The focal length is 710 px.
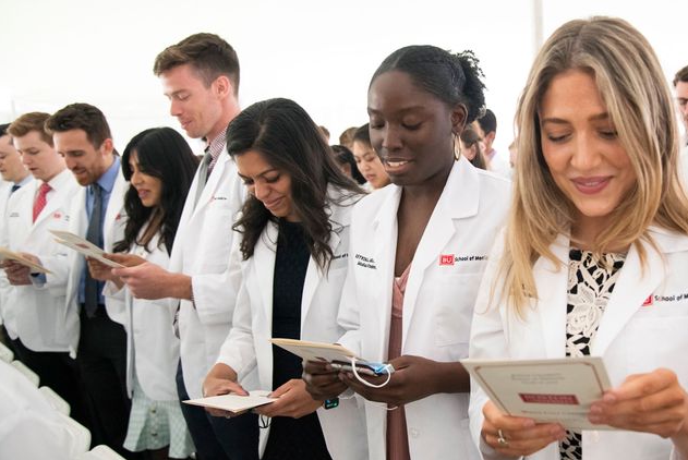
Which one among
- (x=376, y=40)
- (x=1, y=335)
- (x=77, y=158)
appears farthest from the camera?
(x=376, y=40)

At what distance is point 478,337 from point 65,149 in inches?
109

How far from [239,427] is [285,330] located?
378mm

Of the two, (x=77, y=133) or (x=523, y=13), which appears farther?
(x=523, y=13)

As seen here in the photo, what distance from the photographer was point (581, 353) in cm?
122

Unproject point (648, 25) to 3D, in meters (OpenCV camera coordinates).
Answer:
(1.90, -1.28, 4.44)

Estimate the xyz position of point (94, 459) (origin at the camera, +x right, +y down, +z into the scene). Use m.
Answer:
(-0.55, 0.51, 1.58)

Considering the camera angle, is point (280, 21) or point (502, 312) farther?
point (280, 21)

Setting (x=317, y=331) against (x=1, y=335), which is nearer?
(x=317, y=331)

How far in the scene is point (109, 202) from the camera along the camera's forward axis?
11.2 ft

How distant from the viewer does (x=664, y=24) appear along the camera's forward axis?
14.5 feet

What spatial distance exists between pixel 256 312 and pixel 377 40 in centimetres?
439

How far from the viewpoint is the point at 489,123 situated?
390cm

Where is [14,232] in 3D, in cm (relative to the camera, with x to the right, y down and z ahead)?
(-201, 2, 436)

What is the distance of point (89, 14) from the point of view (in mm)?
6636

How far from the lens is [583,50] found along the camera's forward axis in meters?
1.19

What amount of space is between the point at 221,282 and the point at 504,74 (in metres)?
3.51

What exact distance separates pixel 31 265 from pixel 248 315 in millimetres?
1574

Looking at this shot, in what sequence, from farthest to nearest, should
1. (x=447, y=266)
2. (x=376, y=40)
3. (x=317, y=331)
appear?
(x=376, y=40) > (x=317, y=331) > (x=447, y=266)

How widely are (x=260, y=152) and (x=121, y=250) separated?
54.2 inches

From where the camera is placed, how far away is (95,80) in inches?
268

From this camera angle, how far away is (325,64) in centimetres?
641

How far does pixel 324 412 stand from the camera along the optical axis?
75.7 inches
